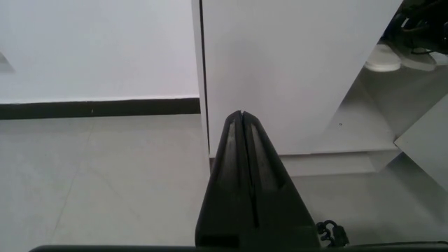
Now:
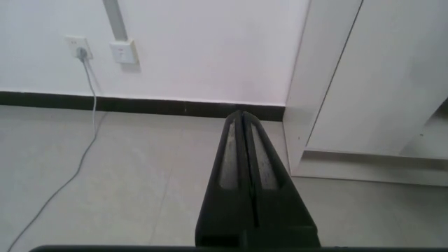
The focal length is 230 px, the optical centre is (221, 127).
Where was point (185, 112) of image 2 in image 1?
[89, 113]
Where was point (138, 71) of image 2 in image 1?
[11, 72]
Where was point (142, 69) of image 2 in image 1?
[13, 68]
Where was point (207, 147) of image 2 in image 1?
[114, 154]
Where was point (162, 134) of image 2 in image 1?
[61, 143]
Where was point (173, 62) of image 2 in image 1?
[49, 57]
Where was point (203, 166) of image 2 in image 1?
[106, 180]
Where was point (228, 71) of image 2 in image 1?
[123, 63]
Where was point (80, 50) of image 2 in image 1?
out of view
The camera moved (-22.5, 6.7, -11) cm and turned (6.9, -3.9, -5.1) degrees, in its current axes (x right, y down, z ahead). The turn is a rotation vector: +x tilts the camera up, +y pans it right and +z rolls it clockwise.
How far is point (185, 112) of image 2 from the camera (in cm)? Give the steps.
Match in image 1: (89, 113)
Lens distortion: small
Without the rotation = (89, 113) rotated by (-6.9, 3.9, 5.1) degrees = (110, 130)
Parallax in x = 110 − 185 = -75 px
Pixels from centre = 110 − 221 = -111 px
Depth = (focal length × move right − pixels from centre × move ahead) ÷ parallax = (230 × (-22.5) − (-111) × (-11)) ÷ (-75) = (-5175 − 1221) ÷ (-75) = -6396 ÷ (-75) = 85.3 cm
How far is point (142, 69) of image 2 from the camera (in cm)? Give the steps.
Match in image 1: (13, 68)
Lens distortion: small
Without the rotation = (13, 68) rotated by (-6.9, 3.9, 5.1) degrees = (49, 83)
Parallax in x = 49 − 142 = -93 px
Pixels from centre = 49 − 221 = -172 px
Depth = (focal length × move right − pixels from centre × move ahead) ÷ parallax = (230 × (-22.5) − (-172) × (-11)) ÷ (-93) = (-5175 − 1892) ÷ (-93) = -7067 ÷ (-93) = 76.0 cm
